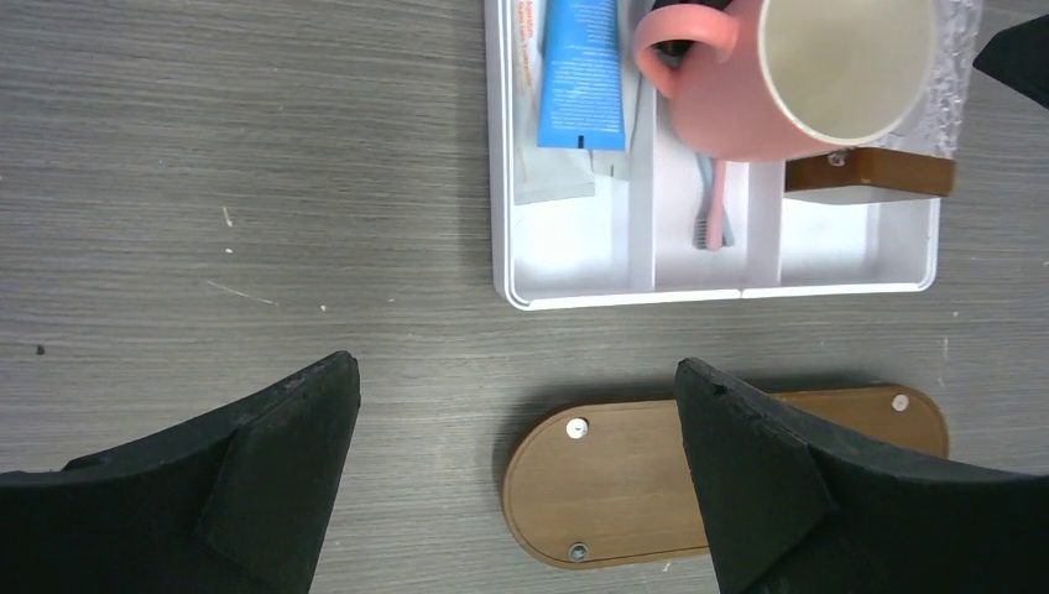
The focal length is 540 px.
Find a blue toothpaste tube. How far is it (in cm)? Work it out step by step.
Pixel: (580, 102)
Edges: (543, 75), (620, 75)
Size in pixels = 620 - 543 = 77 px
Real size ≈ 3.8 cm
Distance = focal length × real size / size in pixels = 540 × 3.8 / 77 = 26.6 cm
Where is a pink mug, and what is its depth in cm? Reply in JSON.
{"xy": [799, 81], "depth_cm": 22.3}
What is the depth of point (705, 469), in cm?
12.3
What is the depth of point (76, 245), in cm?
26.4
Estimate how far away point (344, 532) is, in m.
0.31
